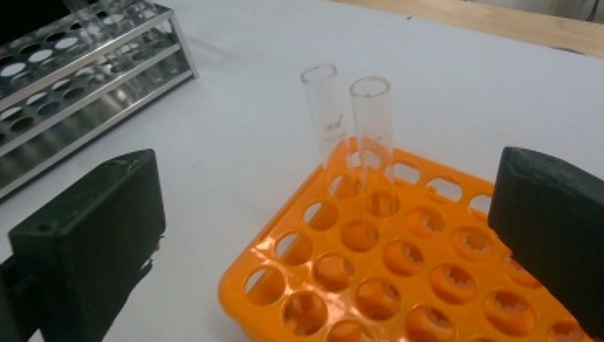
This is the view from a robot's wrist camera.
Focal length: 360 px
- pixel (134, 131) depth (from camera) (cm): 33.1
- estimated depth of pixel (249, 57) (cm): 39.0
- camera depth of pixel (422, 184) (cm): 18.8
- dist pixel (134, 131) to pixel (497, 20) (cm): 40.8
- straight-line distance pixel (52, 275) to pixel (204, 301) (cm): 16.6
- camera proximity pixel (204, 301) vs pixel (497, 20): pixel (204, 301)
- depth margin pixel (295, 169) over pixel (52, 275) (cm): 21.4
